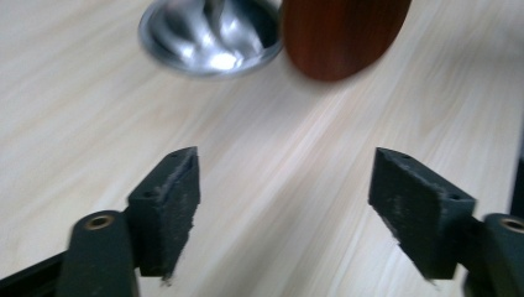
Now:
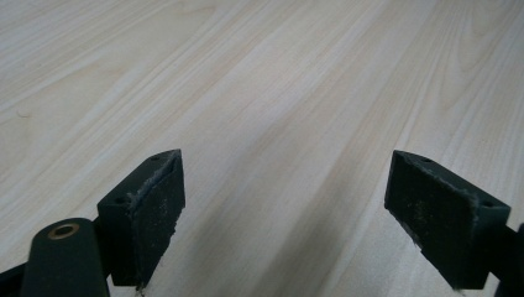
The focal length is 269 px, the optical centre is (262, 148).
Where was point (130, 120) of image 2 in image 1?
hidden
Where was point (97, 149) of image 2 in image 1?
hidden
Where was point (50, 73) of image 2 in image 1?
[39, 189]
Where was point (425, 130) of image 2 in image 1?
[374, 234]
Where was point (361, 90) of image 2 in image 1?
[318, 195]
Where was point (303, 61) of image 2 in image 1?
[267, 165]
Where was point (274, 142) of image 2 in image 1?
[238, 255]
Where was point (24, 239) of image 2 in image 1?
out of view
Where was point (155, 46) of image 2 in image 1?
[134, 155]
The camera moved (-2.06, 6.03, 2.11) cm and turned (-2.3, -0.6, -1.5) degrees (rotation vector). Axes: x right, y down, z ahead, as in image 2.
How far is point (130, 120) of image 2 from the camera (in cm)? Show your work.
In image 1: hidden, so can't triangulate
Depth by eye ≈ 14.4 cm
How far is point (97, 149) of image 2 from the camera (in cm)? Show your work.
In image 1: hidden, so can't triangulate
Depth by eye ≈ 13.4 cm
